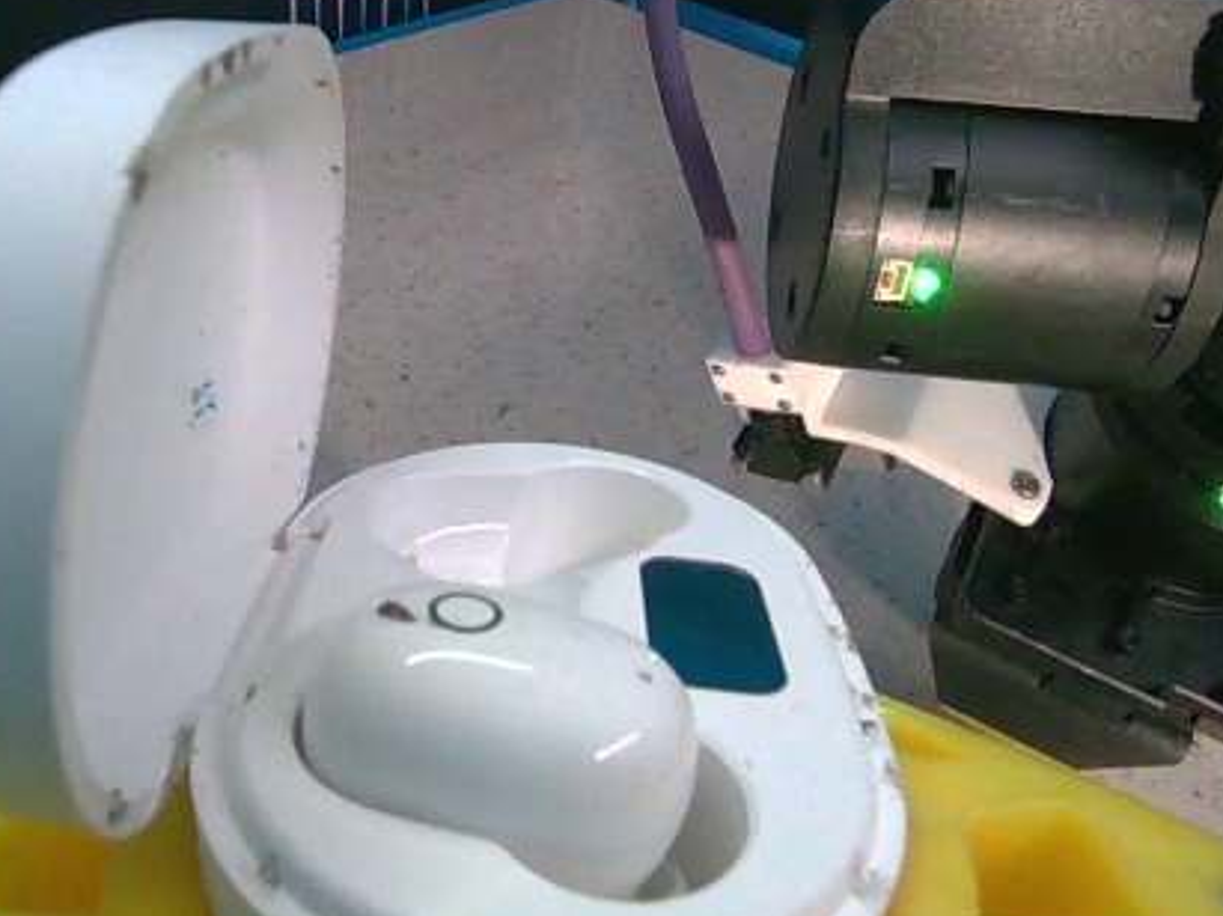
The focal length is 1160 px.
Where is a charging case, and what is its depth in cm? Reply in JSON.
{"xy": [105, 587], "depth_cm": 6.5}
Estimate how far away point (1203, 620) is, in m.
0.234
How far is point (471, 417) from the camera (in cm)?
40.4
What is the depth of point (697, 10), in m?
0.833
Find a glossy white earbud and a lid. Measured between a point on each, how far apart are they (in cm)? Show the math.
Glossy white earbud: at (489, 715), depth ≈ 5.5 cm
Lid: at (197, 224), depth ≈ 7.8 cm
Difference in the image plane ≈ 3.3 cm
Depth difference = 7.8 - 5.5 = 2.3 cm
Distance = √(difference in the image plane² + depth difference²) = √(3.3² + 2.3²) = 4.0 cm
